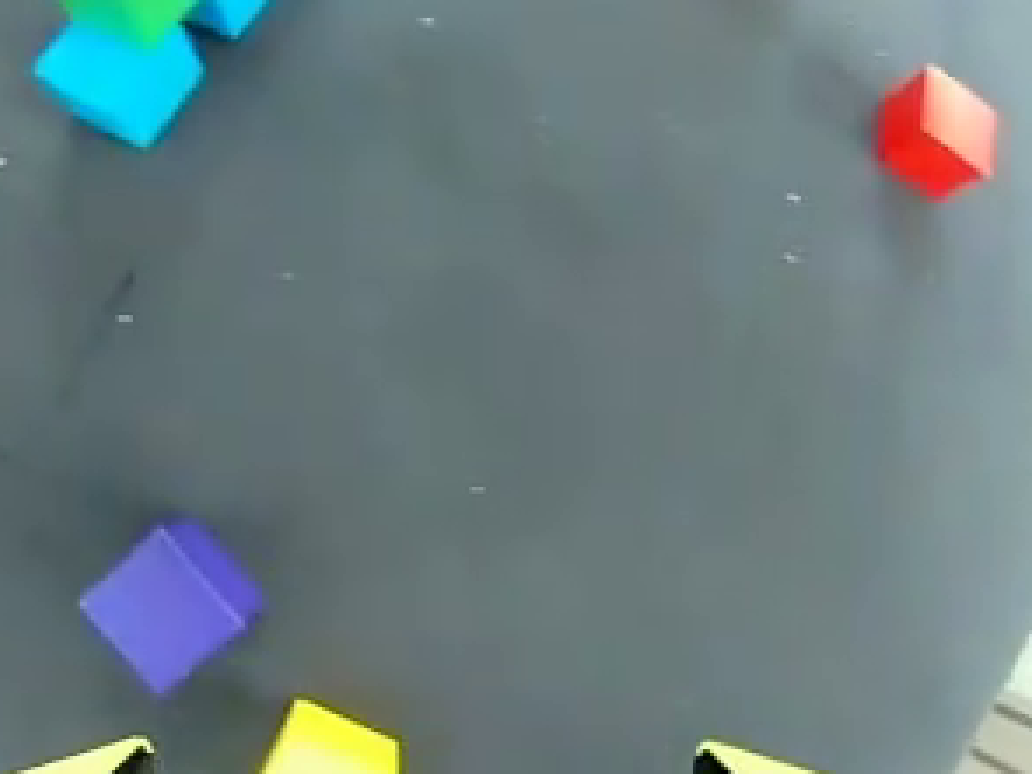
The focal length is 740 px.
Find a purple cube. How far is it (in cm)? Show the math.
Pixel: (173, 600)
Opposite edges: (130, 554), (217, 651)
Apparent span = √((217 − 130)² + (651 − 554)²) = 130 px
Real span ≈ 3.1 cm
Depth = focal length × real span ÷ apparent span = 740 × 3.1 ÷ 130 = 17.6 cm
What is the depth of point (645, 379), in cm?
19.7
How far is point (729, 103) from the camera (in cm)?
19.4
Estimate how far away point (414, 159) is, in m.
0.19
